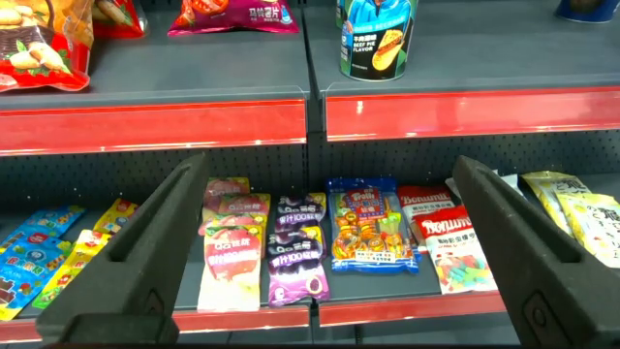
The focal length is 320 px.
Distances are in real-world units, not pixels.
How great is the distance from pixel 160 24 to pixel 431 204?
0.600 meters

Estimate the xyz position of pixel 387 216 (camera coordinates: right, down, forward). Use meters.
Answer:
(0.156, 0.074, 0.657)

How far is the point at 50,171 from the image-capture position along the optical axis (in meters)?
0.683

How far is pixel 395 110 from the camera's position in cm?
28.7

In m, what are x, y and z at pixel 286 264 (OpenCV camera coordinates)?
(-0.047, 0.156, 0.593)

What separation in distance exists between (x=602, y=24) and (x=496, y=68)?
0.238 metres

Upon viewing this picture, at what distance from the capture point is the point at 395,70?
0.298 meters

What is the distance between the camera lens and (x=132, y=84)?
30.2cm

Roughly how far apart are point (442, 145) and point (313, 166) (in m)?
0.297

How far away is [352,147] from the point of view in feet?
2.277

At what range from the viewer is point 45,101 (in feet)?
0.921

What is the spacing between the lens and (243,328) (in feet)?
1.847

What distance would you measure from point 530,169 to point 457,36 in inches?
22.14

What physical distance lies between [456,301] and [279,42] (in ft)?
1.739

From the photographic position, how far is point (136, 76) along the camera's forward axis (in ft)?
1.041

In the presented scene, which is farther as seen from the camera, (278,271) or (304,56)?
(278,271)

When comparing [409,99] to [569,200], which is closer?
[409,99]

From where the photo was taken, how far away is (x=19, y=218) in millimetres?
713

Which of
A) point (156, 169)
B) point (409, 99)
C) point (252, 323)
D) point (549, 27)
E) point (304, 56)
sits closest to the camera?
point (409, 99)

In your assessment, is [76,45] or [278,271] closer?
[76,45]

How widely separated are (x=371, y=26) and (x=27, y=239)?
0.810m

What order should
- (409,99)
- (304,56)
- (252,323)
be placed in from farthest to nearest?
(252,323)
(304,56)
(409,99)

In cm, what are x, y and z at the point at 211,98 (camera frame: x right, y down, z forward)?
(-8.8, -7.2, 27.7)
